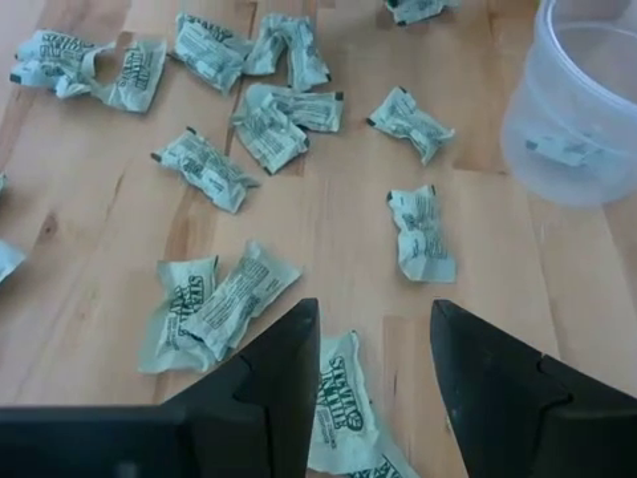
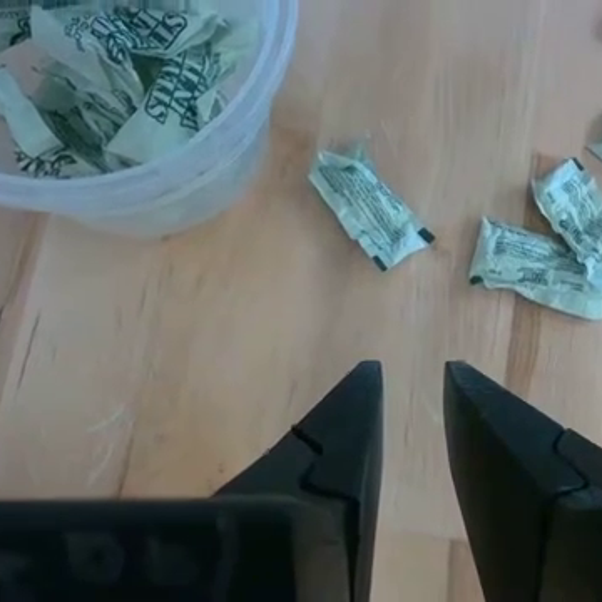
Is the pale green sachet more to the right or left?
right
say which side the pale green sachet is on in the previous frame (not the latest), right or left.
right
